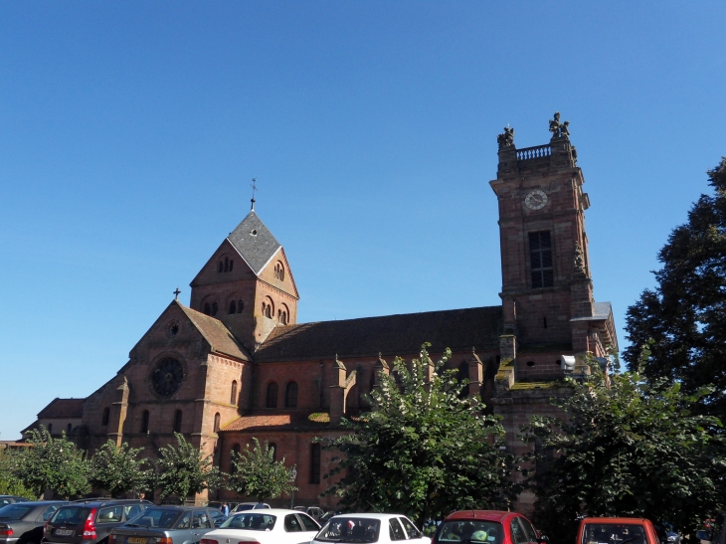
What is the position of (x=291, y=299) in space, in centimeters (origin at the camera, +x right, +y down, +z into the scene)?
(-624, 244, 5534)

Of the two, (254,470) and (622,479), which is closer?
(622,479)

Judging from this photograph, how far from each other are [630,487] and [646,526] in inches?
130

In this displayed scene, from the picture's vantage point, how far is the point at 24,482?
1444 inches

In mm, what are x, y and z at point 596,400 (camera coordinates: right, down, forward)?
(6369, 3504, 17234)

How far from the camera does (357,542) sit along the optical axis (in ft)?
41.1

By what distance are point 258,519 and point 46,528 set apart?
636 centimetres

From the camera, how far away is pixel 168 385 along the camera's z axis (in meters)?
43.5

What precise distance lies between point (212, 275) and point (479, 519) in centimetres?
4315

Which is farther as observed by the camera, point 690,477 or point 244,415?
point 244,415

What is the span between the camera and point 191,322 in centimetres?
4391

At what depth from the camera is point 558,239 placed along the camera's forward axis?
37344 millimetres

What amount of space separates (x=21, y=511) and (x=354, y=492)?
9.61m

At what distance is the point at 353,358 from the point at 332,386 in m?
3.48

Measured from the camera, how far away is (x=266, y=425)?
4103cm

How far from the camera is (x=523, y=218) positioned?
38719mm

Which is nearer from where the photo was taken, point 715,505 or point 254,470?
point 715,505

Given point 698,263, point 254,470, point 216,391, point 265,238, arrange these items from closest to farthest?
point 698,263 → point 254,470 → point 216,391 → point 265,238

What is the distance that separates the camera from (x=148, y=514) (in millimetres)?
15266

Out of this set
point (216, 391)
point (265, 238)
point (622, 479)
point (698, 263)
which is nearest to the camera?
point (622, 479)

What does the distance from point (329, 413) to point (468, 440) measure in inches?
872

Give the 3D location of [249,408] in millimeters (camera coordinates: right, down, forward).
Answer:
(-8131, 9729, 45062)

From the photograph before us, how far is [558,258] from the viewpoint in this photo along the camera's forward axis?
121 feet
